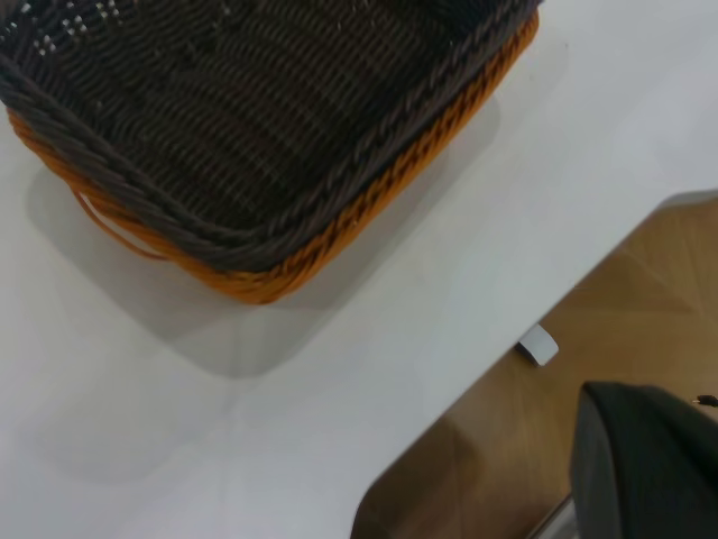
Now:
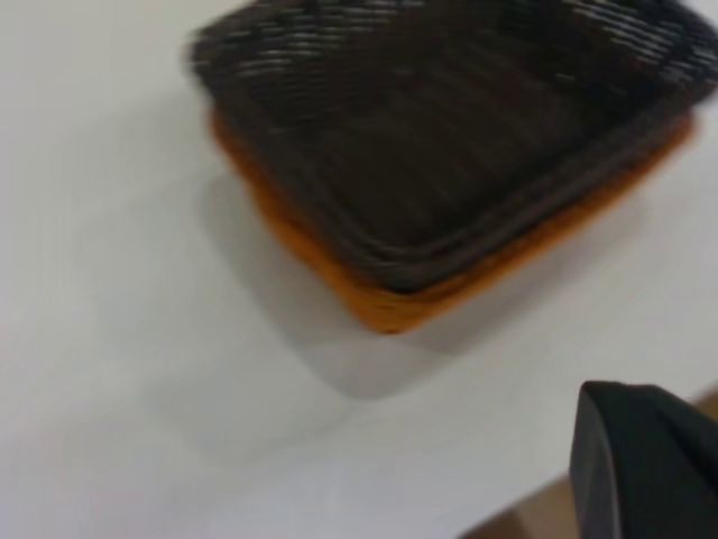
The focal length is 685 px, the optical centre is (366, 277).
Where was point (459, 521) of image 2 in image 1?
[371, 478]
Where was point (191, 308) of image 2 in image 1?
[42, 324]
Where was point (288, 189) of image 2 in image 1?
[109, 185]
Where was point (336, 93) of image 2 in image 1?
[152, 51]
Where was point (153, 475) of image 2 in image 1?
[40, 516]
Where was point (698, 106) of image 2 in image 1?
[531, 7]
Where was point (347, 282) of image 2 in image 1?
[201, 272]
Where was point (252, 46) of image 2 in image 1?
[37, 19]
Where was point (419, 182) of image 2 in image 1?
[265, 135]
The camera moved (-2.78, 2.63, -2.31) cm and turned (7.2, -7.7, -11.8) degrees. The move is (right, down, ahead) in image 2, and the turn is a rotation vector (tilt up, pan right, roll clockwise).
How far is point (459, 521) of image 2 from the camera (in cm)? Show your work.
Same point in image 1: (371, 478)
Lens distortion: small
Without the rotation = (371, 478) rotated by (-7.2, 7.7, 11.8) degrees = (413, 583)
Shift in y = 583 − 521 = 62 px
Pixels from centre = 583 − 277 = 306 px
Depth = (focal length × move down − pixels from centre × move ahead) / shift = (685 × 2.63 − 306 × (-2.31)) / 62 = (1801.55 − (-706.86)) / 62 = 2508.41 / 62 = 40.5 cm
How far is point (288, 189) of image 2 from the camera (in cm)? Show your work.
Same point in image 1: (109, 185)
Lens distortion: small
Without the rotation = (109, 185) rotated by (-7.2, 7.7, 11.8) degrees = (226, 234)
Shift in x = 226 − 288 = -62 px
Pixels from centre = 226 − 366 = -140 px
Depth = (focal length × move right − pixels from centre × move ahead) / shift = (685 × (-2.78) − (-140) × (-2.31)) / (-62) = (-1904.3 − 323.4) / (-62) = -2227.7 / (-62) = 35.9 cm
